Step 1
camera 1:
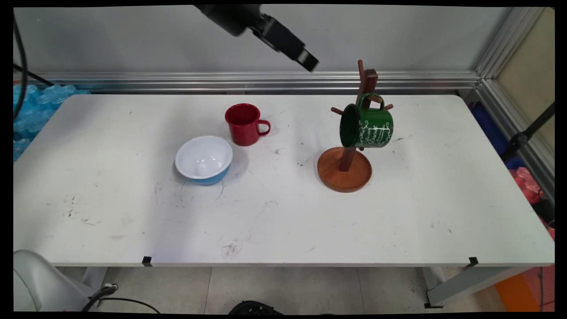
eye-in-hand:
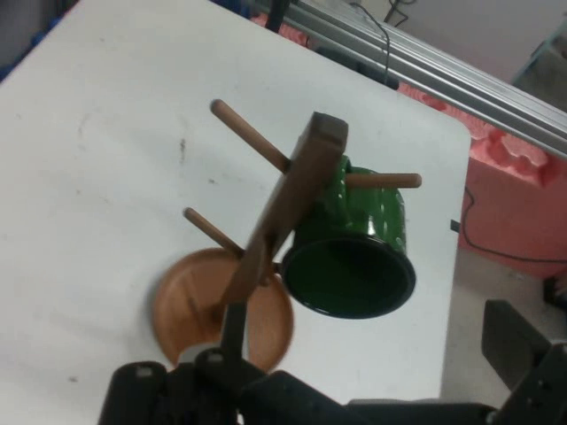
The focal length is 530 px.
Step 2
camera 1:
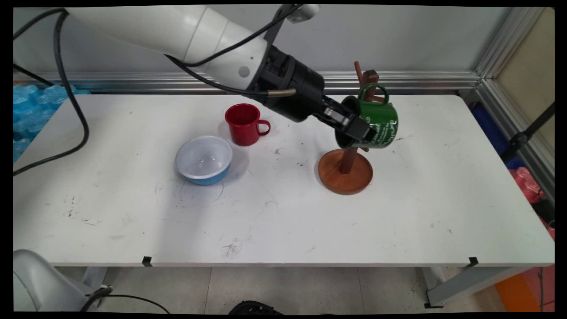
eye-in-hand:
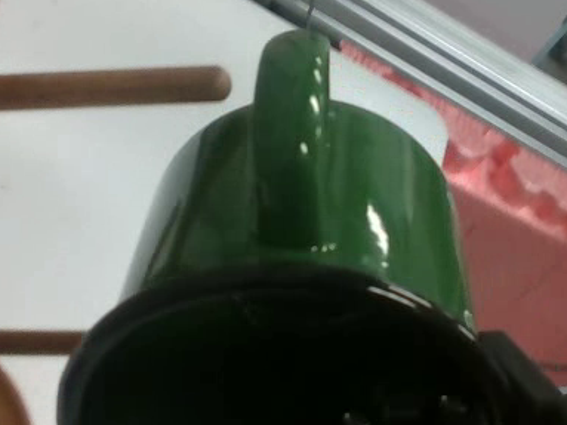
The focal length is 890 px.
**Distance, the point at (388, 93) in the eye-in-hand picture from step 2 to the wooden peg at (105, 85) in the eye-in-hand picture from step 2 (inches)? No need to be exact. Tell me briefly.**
Estimated: 22 inches.

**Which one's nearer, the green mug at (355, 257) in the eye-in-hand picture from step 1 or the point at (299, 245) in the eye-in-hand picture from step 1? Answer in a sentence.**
The closer one is the point at (299, 245) in the eye-in-hand picture from step 1.

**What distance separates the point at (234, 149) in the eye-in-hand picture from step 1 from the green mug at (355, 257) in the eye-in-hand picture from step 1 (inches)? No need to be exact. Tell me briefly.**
13 inches or so.

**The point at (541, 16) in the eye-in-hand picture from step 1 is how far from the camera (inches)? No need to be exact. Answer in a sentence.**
The camera is 43 inches from the point at (541, 16) in the eye-in-hand picture from step 1.

